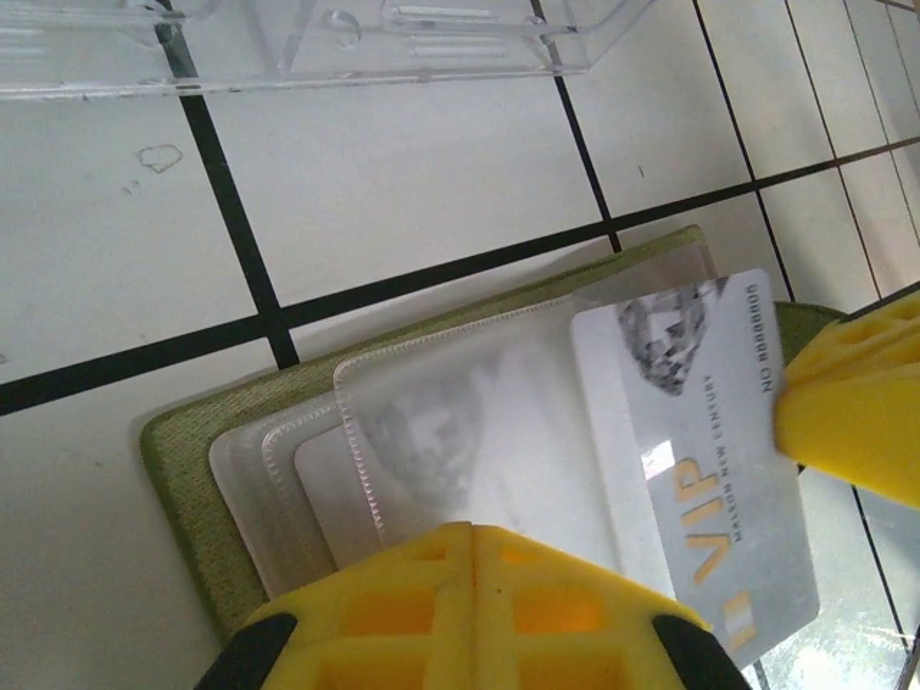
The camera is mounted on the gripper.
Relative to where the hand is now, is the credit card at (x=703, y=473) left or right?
I'm going with right.

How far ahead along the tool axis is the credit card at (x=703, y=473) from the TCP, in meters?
Around 0.030 m to go.

